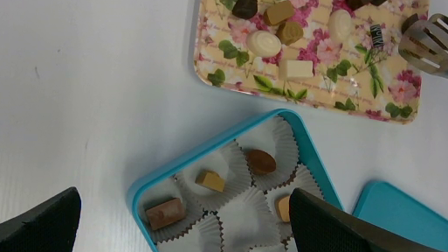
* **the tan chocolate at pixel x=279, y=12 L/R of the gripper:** Right
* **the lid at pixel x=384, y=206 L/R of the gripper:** Right
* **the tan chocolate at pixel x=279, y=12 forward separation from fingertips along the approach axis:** 27 cm
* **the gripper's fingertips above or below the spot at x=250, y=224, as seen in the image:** Above
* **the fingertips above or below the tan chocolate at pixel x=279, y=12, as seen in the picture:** Below
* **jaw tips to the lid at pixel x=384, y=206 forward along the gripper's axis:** 14 cm
